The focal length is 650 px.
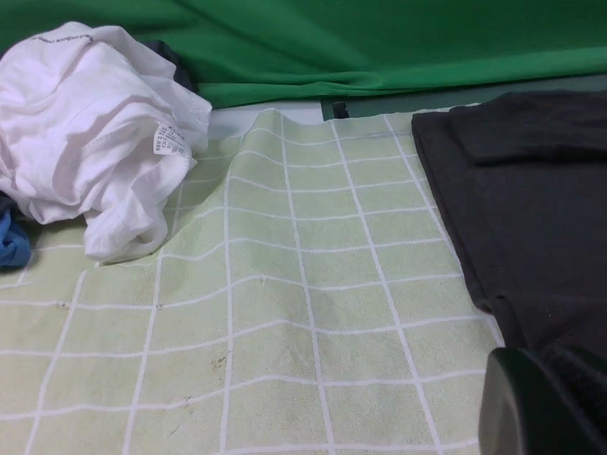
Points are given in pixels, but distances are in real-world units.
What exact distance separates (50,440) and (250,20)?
42.6 centimetres

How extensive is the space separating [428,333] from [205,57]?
1.279 ft

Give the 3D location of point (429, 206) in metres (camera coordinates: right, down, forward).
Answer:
(0.087, -0.015, 0.455)

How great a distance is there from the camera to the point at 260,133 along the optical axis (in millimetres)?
569

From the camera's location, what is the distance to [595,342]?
0.33 metres

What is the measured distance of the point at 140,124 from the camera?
0.45 metres

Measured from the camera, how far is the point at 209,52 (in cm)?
62.5

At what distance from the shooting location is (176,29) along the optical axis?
617mm

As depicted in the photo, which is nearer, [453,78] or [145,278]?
[145,278]

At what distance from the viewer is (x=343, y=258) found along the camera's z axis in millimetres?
410

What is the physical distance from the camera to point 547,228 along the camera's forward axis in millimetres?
416

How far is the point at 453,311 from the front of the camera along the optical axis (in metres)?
0.36

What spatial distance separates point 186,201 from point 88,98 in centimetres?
10.0

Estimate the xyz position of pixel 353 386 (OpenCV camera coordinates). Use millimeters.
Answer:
(25, 78, 318)

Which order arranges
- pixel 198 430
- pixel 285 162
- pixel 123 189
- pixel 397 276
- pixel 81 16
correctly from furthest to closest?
1. pixel 81 16
2. pixel 285 162
3. pixel 123 189
4. pixel 397 276
5. pixel 198 430

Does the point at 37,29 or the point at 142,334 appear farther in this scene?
the point at 37,29

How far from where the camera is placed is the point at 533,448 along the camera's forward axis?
0.09 m

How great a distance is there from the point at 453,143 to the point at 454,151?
1.2 cm

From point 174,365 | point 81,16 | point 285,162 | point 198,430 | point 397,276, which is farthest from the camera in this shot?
point 81,16

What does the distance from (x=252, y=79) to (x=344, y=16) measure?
10.6cm

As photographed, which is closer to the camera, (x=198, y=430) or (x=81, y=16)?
(x=198, y=430)

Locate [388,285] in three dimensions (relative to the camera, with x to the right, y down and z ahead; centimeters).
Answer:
(5.0, 3.4, 38.3)

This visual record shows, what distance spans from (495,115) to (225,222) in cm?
25.2
